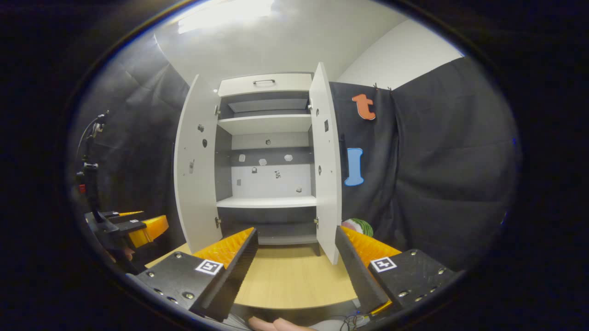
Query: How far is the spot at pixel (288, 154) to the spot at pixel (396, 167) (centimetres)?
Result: 86.9 cm
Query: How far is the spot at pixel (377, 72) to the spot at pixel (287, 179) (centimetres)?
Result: 172.9 cm
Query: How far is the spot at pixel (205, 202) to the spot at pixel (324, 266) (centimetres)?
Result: 60.6 cm
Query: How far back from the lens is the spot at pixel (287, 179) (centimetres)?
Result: 95.4 cm
